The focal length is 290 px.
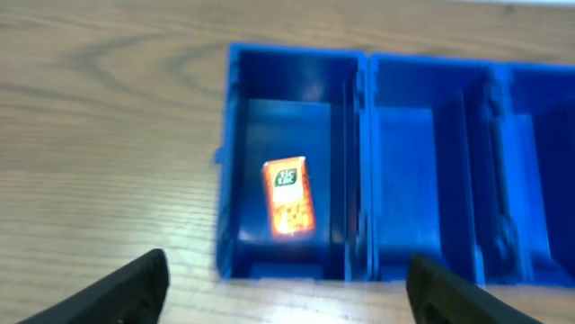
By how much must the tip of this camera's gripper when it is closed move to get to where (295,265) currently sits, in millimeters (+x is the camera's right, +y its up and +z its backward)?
(11, -49, -145)

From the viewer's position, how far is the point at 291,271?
22.7cm

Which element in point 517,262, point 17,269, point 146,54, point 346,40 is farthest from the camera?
point 346,40

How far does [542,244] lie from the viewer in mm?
264

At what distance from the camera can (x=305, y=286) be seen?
25.3cm

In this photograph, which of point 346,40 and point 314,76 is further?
point 346,40

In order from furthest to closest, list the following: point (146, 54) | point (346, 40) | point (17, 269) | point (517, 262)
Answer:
point (346, 40), point (146, 54), point (17, 269), point (517, 262)

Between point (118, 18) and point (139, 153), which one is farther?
point (118, 18)

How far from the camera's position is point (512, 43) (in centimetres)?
32.8

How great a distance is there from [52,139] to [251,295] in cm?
22.8

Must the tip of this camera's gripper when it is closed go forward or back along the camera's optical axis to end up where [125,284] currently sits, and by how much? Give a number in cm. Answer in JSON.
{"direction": "back", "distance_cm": 1.9}

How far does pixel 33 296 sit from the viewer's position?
23.4 centimetres

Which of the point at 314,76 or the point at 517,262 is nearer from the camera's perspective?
the point at 517,262

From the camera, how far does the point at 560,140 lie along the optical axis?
252mm

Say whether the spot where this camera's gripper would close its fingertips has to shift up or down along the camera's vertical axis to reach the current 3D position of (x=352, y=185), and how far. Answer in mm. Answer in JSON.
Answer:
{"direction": "up", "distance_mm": 20}

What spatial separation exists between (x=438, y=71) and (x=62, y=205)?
1.098 ft

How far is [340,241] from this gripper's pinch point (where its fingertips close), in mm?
146

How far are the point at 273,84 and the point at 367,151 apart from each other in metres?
0.108

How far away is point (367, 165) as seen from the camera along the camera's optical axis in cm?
19.0

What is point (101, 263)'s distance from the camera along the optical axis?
0.244 metres

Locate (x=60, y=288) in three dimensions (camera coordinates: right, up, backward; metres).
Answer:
(-0.181, -0.103, -0.237)

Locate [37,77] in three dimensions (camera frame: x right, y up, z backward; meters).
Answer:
(-0.232, 0.081, -0.274)

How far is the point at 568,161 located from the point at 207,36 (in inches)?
13.60

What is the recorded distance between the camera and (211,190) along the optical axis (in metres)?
0.265

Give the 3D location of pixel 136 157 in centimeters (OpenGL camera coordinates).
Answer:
(-13.3, 0.5, -26.6)

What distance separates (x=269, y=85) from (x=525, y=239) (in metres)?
0.219

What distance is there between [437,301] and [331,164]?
0.652ft
